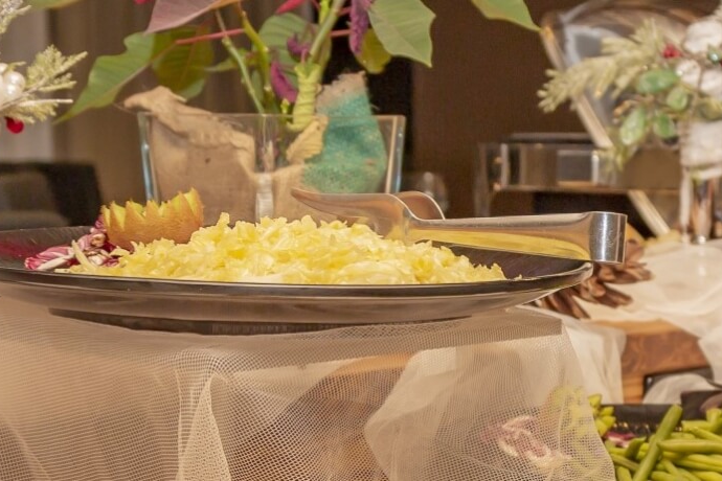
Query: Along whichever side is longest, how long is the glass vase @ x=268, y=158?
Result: Around 0.6 feet.
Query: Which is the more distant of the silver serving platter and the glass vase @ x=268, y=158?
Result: The glass vase.
